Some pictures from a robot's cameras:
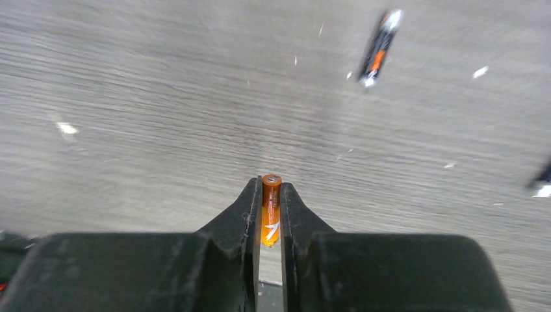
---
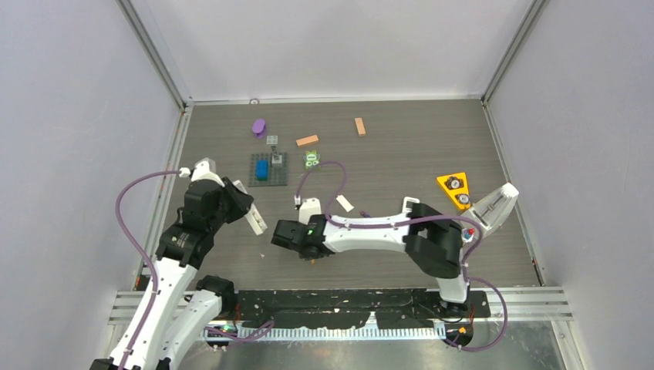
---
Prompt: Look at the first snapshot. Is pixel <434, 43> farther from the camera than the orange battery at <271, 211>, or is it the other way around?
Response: pixel <434, 43>

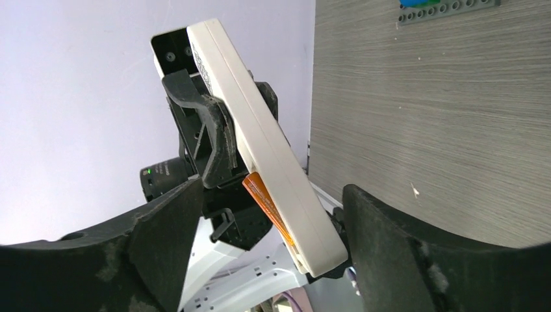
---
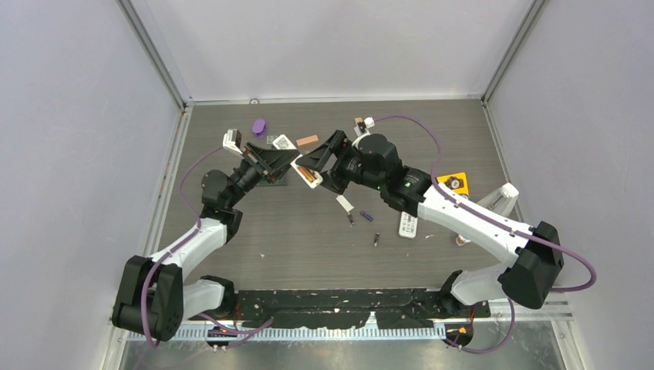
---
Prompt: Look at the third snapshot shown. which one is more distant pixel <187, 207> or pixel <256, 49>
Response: pixel <256, 49>

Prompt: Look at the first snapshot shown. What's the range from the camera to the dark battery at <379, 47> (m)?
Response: 0.170

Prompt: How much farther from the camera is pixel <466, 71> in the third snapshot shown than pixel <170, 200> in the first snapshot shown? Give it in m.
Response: 0.112

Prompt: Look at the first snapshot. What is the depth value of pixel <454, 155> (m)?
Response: 0.191

